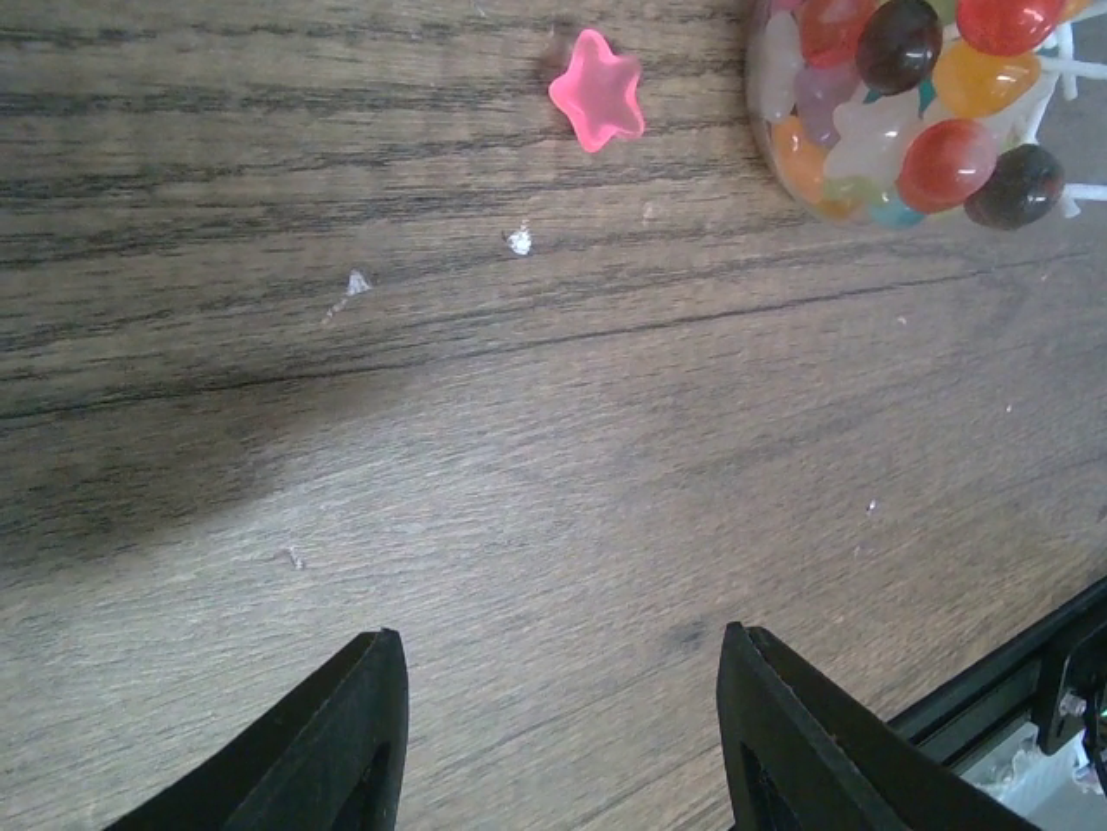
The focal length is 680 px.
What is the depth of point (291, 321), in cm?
11.6
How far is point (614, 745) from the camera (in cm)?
18.8
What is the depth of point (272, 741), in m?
0.062
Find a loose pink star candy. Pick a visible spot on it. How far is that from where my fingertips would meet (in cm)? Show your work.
Where the fingertips would meet: at (564, 668), depth ≈ 9.5 cm
Loose pink star candy: at (597, 87), depth ≈ 12.8 cm
Forward = object depth − fingertip depth = 12.8 − 9.5 = 3.3 cm
Right of the fingertips ≈ 0.6 cm
Down from the fingertips ≈ -9.8 cm
Straight-line distance = √(forward² + right² + down²) = √(3.3² + 0.6² + (-9.8)²) = 10.4 cm
